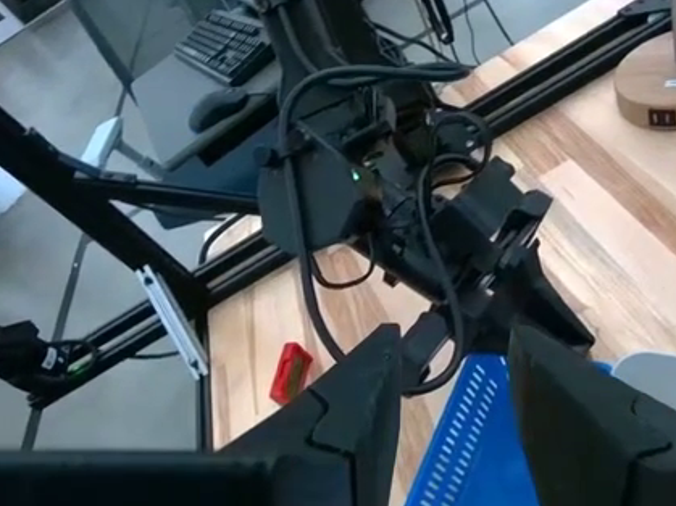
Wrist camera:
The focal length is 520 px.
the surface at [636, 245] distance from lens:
460 millimetres
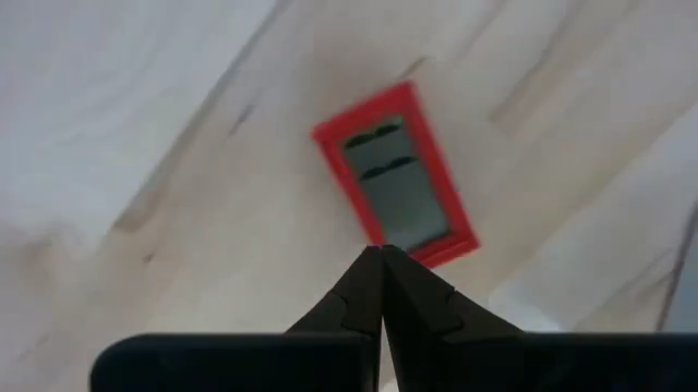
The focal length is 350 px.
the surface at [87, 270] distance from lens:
132 millimetres
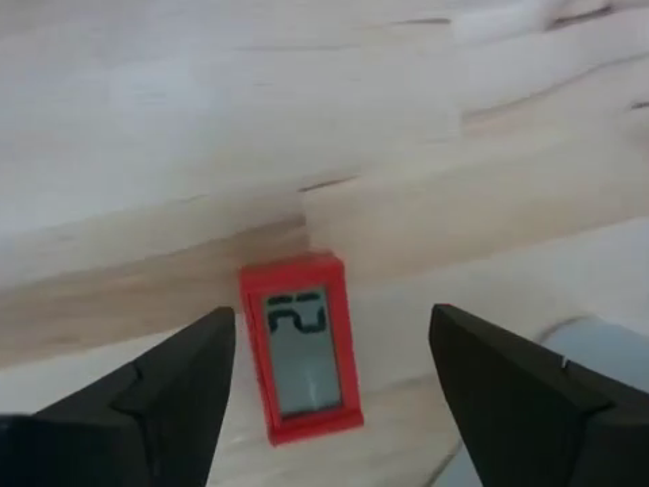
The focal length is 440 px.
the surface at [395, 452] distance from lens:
182 millimetres
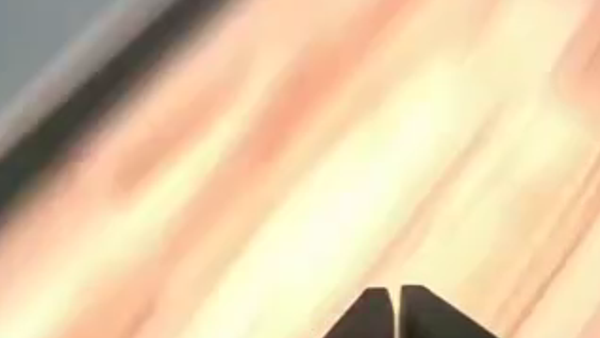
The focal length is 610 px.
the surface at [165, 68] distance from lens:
379 millimetres
